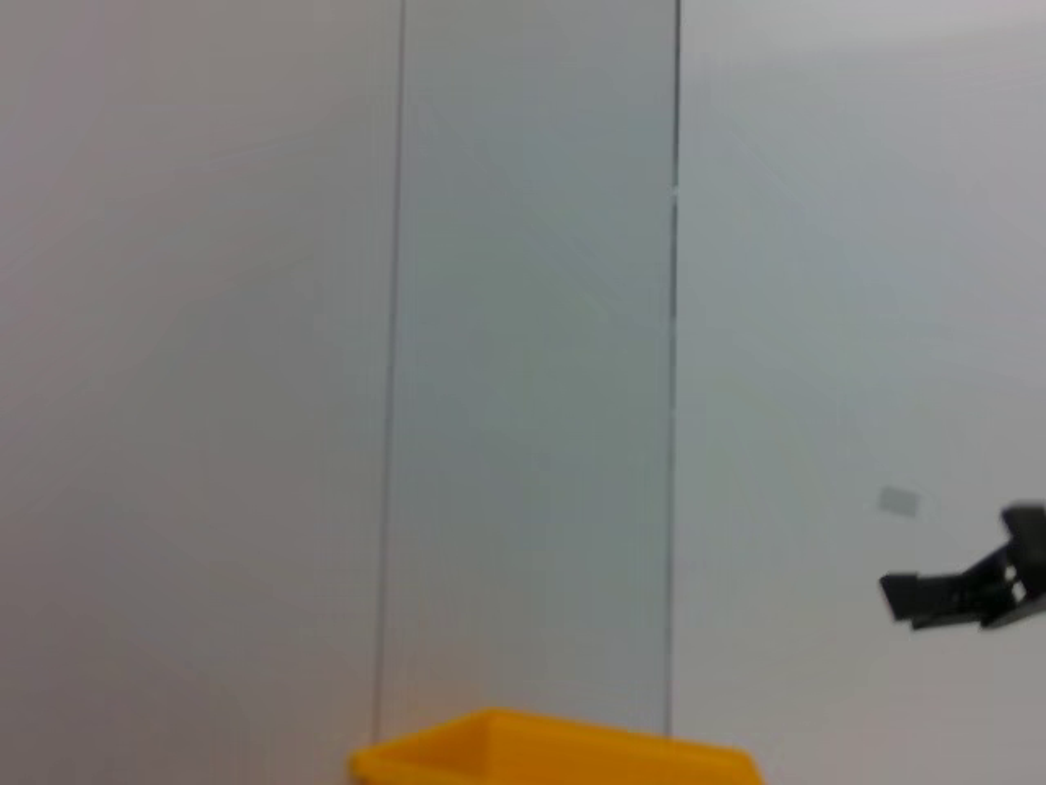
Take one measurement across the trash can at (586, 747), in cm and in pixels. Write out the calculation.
Actual span ≈ 19.6 cm
Endpoints: (376, 747), (711, 747)
Apparent span = 711 - 376 = 335 px
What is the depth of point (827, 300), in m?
0.874
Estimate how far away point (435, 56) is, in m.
0.639
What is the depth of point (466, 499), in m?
0.655
